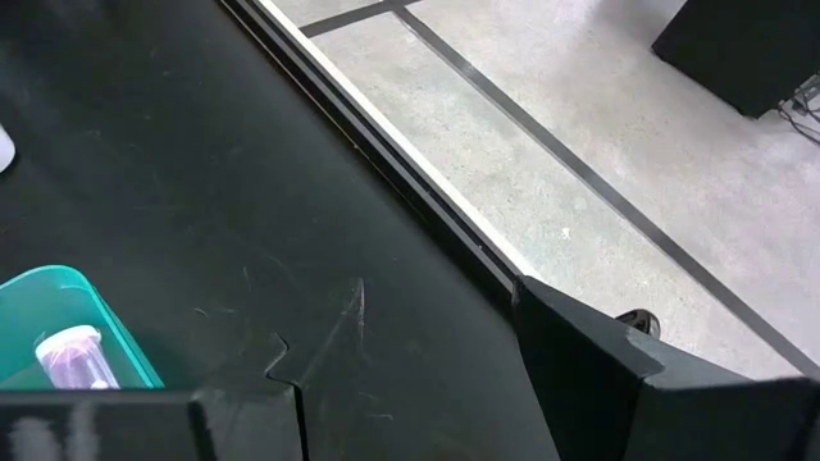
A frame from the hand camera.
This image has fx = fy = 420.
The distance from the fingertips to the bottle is 9 inches.
